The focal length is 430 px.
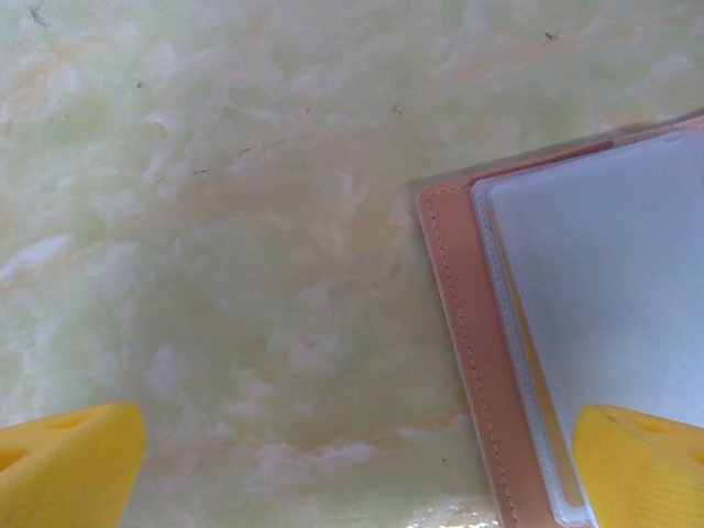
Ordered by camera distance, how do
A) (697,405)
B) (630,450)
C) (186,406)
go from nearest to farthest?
(630,450)
(697,405)
(186,406)

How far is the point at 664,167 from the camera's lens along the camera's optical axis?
0.12 meters

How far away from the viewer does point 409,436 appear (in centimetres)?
12.7

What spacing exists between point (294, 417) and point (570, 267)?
9.3cm

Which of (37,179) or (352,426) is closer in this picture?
(352,426)

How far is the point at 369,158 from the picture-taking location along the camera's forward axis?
0.14 m

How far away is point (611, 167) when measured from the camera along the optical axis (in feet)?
0.41

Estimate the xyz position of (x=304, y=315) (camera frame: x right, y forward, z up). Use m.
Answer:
(-0.015, 0.134, -0.016)

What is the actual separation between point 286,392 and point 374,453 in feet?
0.10

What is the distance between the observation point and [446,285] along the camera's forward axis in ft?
0.43

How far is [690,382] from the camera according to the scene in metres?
0.12

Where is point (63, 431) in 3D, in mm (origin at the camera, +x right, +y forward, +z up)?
(-51, 76, -30)

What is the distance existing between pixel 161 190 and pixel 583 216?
0.437 ft

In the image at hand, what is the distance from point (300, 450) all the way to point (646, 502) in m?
0.09

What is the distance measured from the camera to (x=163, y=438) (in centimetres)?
13.5

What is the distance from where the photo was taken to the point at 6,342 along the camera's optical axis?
0.14 meters

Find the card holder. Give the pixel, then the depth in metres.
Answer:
[462,330], 0.127 metres

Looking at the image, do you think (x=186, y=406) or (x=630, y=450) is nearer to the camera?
(x=630, y=450)
